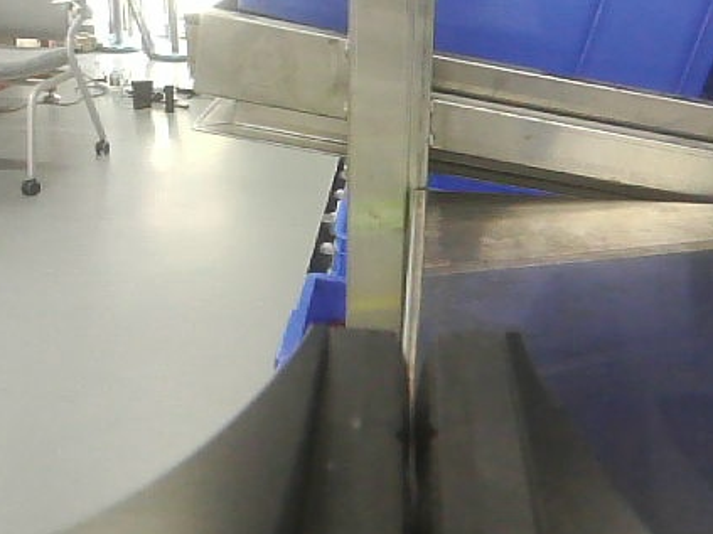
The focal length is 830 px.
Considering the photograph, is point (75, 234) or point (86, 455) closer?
point (86, 455)

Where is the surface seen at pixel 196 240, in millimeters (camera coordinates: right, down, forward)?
(-405, -69, 2129)

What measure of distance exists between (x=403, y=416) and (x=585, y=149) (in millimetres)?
575

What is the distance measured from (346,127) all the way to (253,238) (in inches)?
59.66

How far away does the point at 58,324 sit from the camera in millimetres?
1716

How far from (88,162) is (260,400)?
2.699 metres

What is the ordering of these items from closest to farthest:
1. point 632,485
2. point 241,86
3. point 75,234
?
1. point 632,485
2. point 241,86
3. point 75,234

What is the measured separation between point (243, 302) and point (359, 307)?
1205mm

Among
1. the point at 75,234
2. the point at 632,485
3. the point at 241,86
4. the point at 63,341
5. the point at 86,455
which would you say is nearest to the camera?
the point at 632,485

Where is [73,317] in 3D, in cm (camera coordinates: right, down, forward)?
(-57.4, 10.0, 174.1)

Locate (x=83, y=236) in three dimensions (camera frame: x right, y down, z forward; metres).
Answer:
(-0.681, -0.078, 2.120)

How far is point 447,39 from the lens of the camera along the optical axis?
2.306 feet

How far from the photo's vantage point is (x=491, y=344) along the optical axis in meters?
0.107

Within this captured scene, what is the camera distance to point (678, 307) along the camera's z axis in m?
0.475

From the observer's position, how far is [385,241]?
652 millimetres

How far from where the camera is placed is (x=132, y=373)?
5.118 feet

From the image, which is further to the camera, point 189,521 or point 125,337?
point 125,337

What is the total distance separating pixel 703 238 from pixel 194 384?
1118 mm

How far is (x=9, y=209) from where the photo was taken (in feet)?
7.408

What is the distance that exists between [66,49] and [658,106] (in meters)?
2.349

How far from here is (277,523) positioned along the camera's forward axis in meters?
0.074

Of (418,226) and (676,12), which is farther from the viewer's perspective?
(676,12)

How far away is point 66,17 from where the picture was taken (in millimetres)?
2591
